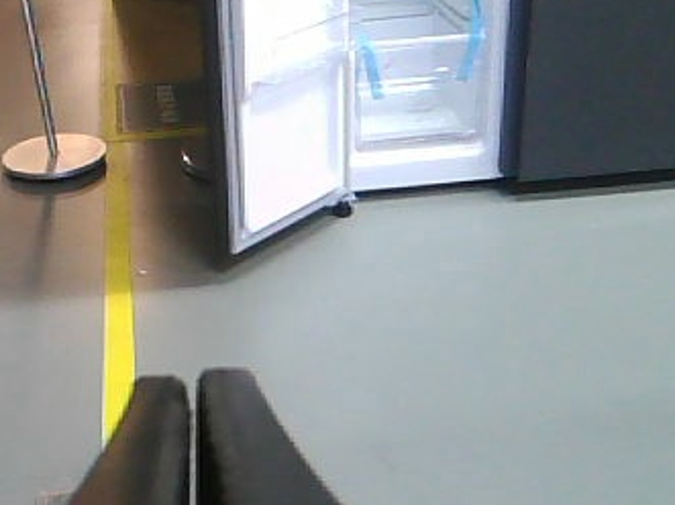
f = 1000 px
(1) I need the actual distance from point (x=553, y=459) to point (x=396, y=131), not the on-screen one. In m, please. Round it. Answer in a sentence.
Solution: The distance of point (x=553, y=459) from point (x=396, y=131) is about 0.96 m.
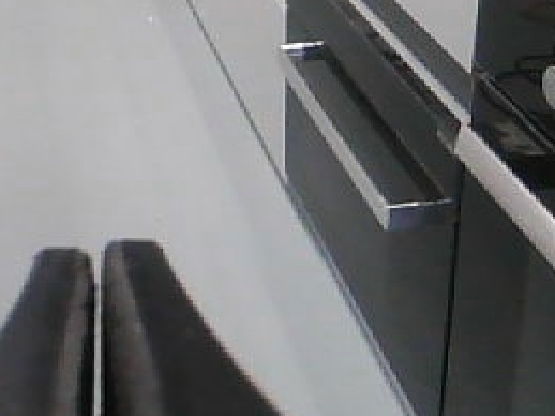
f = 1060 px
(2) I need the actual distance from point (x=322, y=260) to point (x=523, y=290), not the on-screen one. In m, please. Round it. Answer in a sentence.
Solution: The distance of point (x=322, y=260) from point (x=523, y=290) is about 0.81 m.
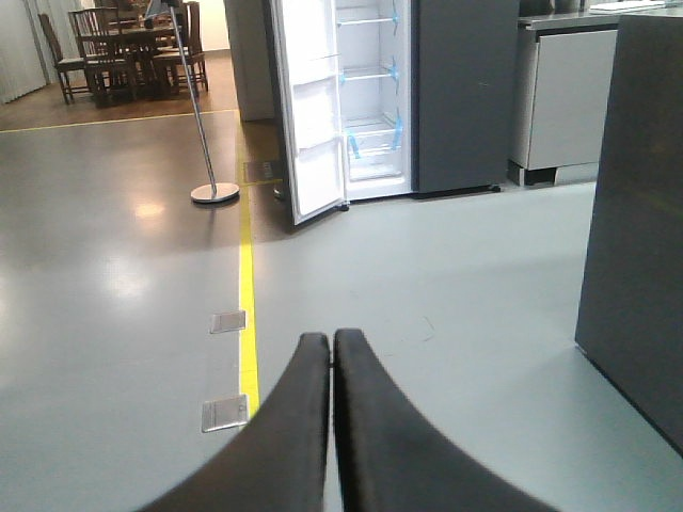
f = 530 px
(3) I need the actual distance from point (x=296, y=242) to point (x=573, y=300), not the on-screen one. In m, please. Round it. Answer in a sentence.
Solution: The distance of point (x=296, y=242) from point (x=573, y=300) is about 1.11 m.
